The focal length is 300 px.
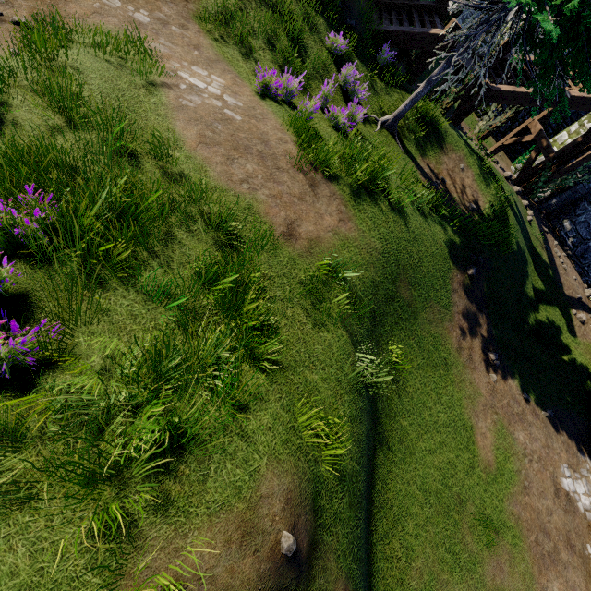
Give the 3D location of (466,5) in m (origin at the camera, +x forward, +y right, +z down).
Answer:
(6.78, 3.93, -6.66)

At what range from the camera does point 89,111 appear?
4242 millimetres

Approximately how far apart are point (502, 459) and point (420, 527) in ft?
10.3

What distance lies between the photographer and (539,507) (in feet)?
21.8

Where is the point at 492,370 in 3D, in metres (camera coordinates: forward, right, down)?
(7.93, 5.29, 2.02)

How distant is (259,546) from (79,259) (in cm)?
326

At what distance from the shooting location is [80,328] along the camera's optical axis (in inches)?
113

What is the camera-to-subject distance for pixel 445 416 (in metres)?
6.49

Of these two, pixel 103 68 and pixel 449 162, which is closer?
pixel 103 68

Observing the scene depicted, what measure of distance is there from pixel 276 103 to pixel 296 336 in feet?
18.1

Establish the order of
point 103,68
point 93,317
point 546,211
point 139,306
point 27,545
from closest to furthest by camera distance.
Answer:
point 27,545 → point 93,317 → point 139,306 → point 103,68 → point 546,211

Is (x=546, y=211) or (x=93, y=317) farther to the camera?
(x=546, y=211)

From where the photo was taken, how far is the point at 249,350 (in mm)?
3627

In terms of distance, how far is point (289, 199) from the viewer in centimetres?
524

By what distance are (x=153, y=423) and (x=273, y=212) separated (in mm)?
3437

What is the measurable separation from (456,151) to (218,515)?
12.5m

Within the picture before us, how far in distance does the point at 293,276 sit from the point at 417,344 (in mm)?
3795

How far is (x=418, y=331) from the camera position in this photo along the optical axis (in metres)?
6.80

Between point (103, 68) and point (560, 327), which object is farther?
point (560, 327)

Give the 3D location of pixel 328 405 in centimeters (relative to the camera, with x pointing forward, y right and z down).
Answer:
(394, 44, 147)

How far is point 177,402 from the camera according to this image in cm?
265

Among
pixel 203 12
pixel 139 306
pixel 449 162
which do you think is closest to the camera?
pixel 139 306

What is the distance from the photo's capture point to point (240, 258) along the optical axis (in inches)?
151
